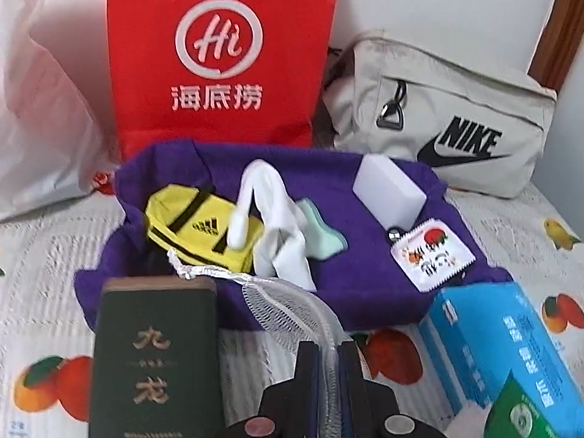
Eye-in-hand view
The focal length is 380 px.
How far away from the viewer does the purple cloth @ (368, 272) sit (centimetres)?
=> That's 34.9 cm.
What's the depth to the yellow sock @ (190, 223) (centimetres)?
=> Roughly 31.8 cm.
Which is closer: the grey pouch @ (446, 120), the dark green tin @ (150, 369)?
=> It's the dark green tin.
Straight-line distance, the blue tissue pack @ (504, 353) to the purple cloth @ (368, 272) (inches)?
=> It's about 5.9 in.
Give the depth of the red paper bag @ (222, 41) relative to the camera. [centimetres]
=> The camera is 31.1 cm from the red paper bag @ (222, 41).
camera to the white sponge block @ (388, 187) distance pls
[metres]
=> It's about 0.380 m away.
